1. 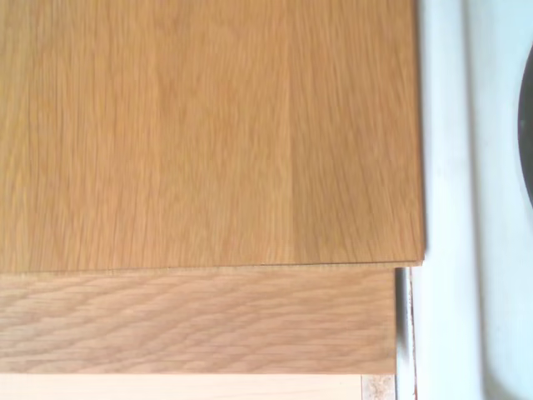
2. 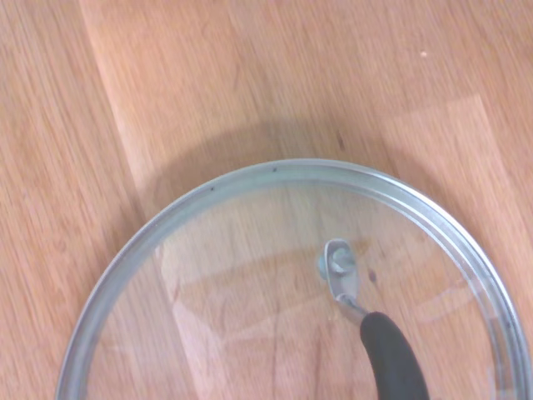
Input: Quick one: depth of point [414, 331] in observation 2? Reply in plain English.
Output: Maybe 19.9 cm.
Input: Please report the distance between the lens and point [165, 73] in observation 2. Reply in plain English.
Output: About 18.5 cm.
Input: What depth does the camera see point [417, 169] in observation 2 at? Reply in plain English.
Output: 21.1 cm.
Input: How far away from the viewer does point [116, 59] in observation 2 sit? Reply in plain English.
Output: The depth is 18.1 cm.
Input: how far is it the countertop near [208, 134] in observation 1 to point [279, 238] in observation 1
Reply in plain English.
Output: I'd say 5.0 cm.
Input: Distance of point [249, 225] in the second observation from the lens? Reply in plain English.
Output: 18.6 cm.
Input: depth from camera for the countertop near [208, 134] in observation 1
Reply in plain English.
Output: The countertop near [208, 134] in observation 1 sits about 19.6 cm away.
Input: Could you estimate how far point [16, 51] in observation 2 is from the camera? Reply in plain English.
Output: About 17.1 cm.
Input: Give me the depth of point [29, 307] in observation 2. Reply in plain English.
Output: Point [29, 307] in observation 2 sits about 16.1 cm away.
